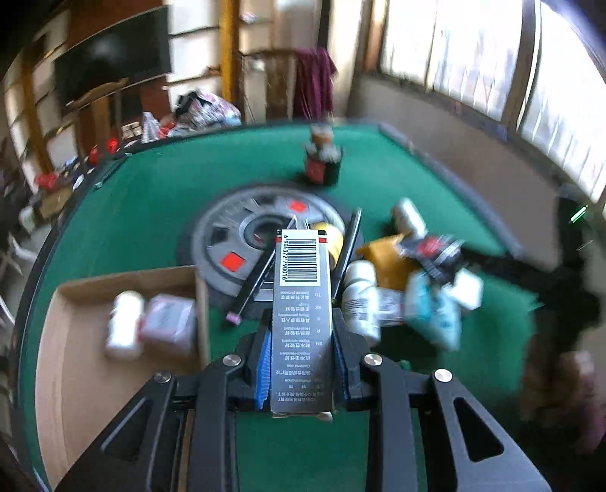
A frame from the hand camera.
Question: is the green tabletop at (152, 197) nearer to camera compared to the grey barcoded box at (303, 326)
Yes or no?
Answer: No

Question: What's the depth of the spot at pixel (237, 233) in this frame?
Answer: Roughly 27.5 centimetres.

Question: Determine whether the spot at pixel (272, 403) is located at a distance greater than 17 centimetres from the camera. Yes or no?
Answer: No

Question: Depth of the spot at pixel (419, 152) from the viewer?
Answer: Close to 50.9 centimetres.

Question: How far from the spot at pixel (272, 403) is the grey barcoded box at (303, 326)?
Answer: They're about 3.9 centimetres apart.

